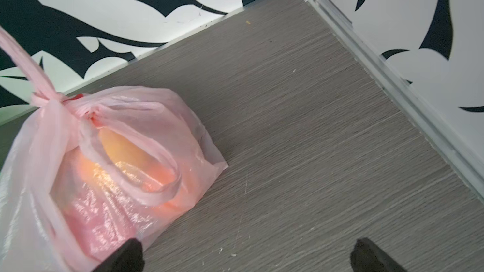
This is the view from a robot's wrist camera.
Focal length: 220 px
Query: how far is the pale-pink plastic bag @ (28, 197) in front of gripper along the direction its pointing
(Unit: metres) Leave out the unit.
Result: 0.097
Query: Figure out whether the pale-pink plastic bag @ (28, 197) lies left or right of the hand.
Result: left
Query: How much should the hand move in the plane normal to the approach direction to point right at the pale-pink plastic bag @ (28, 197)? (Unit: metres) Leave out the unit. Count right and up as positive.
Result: [-0.223, -0.069]
